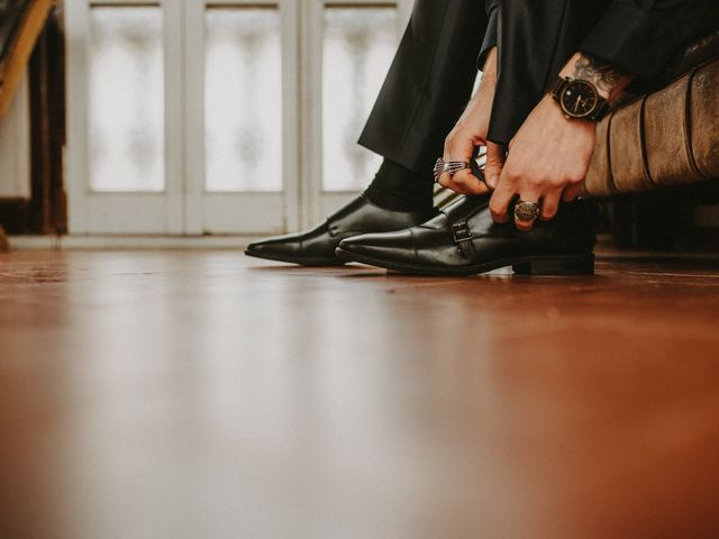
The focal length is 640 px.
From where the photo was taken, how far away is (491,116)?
80cm

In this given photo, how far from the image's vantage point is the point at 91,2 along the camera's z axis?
2863mm

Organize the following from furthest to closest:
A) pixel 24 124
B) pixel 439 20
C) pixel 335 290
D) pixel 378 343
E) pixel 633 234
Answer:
1. pixel 24 124
2. pixel 633 234
3. pixel 439 20
4. pixel 335 290
5. pixel 378 343

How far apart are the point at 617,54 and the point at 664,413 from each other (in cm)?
60

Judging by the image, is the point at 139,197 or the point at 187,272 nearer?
the point at 187,272

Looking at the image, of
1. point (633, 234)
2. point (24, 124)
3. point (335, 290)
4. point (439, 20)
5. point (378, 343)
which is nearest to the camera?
point (378, 343)

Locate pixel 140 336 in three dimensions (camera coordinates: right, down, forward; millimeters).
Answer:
(-129, 40, 378)

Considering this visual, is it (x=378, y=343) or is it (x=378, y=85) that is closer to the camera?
(x=378, y=343)

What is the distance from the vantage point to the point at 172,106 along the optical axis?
289cm

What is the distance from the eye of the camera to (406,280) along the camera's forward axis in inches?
31.8

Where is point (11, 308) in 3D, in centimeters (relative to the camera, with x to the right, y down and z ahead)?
(-29, 3, 53)

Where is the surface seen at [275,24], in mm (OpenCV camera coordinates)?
(-382, -1120, 2914)

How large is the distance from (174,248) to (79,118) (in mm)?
747

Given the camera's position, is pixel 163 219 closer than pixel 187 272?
No

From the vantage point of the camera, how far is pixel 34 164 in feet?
9.50

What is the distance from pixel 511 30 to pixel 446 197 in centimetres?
177

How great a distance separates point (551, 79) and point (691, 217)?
184cm

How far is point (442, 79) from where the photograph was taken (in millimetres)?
1029

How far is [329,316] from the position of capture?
473 mm

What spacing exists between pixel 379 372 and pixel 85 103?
302 cm

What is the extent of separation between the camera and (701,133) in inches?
39.1

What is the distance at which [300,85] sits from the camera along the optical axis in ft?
9.56

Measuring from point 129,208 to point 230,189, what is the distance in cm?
47
